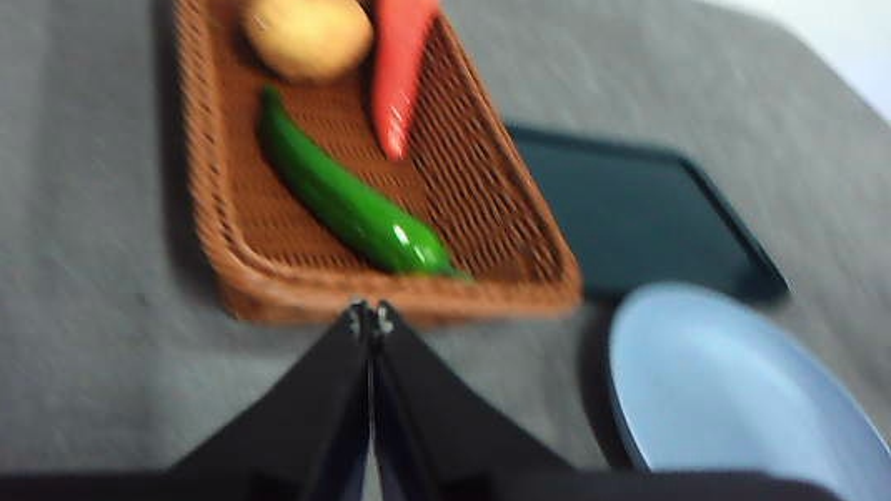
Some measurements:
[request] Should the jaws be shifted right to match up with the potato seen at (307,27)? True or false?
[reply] false
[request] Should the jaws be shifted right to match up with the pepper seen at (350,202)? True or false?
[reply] false
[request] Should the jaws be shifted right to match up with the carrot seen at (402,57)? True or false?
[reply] true
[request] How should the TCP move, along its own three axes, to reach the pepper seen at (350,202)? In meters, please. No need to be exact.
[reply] Left 0.01 m / down 0.08 m / forward 0.25 m.
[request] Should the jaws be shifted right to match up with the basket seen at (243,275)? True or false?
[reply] false
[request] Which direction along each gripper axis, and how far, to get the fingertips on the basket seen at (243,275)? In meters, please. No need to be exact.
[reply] Left 0.05 m / down 0.07 m / forward 0.15 m.
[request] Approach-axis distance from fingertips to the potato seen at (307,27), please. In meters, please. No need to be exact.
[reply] Approx. 0.34 m.
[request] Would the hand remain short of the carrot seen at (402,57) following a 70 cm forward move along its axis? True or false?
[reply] false
